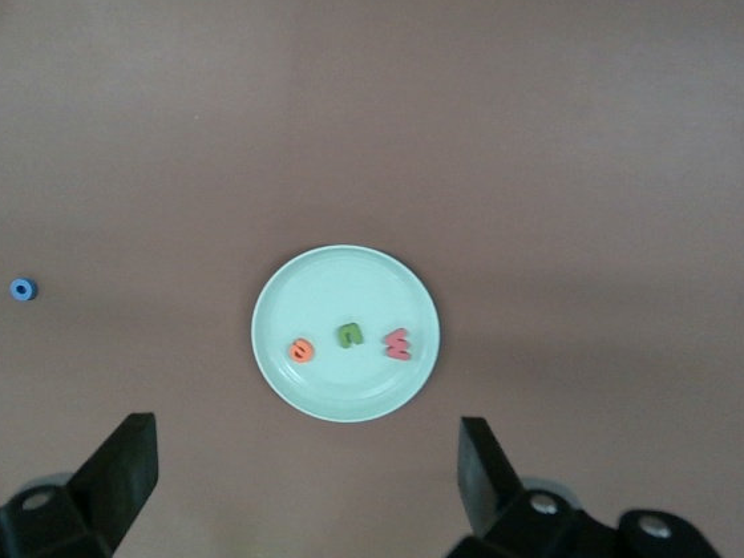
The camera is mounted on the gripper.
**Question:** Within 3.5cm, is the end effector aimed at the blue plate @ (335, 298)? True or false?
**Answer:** false

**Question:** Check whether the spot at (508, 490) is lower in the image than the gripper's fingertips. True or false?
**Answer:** true

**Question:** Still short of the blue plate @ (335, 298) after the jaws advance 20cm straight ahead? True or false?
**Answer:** true

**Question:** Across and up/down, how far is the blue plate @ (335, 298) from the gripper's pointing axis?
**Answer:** right: 0.3cm, then down: 4.7cm

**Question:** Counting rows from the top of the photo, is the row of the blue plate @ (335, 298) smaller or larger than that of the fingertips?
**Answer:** smaller

